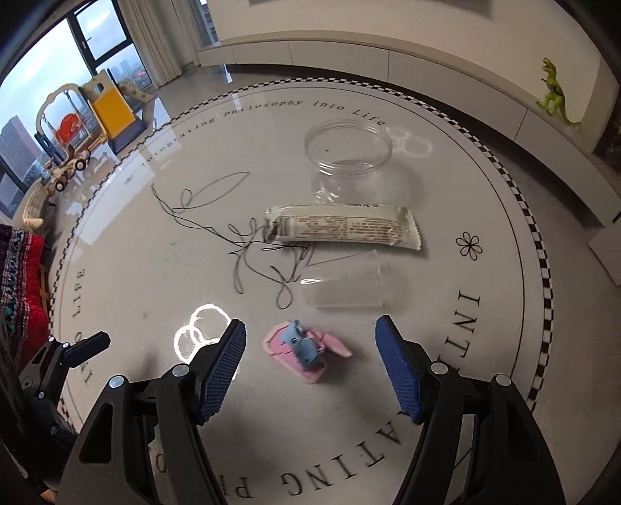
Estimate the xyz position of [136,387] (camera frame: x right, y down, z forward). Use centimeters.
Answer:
(-6.5, 4.6, 6.1)

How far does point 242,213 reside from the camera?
238 mm

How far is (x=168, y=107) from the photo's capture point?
1.479 m

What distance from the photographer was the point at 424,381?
68 mm

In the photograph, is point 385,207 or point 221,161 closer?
point 385,207

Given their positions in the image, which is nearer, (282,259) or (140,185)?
(282,259)

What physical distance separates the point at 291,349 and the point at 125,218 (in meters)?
0.313

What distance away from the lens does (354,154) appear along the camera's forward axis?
0.856ft

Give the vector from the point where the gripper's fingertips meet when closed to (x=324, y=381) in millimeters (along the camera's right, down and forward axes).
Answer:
(8, 51, 31)

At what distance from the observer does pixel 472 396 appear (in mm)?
59

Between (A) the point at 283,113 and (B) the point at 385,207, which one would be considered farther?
(A) the point at 283,113

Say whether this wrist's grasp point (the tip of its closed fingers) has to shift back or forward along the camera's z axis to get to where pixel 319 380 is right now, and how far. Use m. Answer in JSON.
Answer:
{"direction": "forward", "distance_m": 0.032}

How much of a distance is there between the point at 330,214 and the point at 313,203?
51 mm

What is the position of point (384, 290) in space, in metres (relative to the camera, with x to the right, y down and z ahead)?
(0.059, 0.022, 0.186)

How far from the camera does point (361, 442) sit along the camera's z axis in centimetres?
13.6

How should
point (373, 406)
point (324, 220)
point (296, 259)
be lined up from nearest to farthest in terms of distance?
point (373, 406)
point (324, 220)
point (296, 259)

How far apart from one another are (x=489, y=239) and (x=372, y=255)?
132mm

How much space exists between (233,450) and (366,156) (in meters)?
0.325

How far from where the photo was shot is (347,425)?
5.64 inches

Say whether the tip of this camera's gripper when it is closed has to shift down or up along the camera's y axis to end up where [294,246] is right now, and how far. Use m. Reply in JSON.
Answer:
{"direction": "up", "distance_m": 0.051}

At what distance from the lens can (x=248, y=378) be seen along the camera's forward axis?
6.54 inches

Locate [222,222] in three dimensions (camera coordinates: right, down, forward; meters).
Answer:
(-0.094, -0.042, 0.236)

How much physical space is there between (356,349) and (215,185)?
24.0 centimetres

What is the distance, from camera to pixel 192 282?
0.209 metres

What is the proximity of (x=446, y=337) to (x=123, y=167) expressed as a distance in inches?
23.13

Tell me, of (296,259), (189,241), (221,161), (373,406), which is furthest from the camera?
(221,161)

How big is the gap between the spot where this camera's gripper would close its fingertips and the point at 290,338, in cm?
2.4
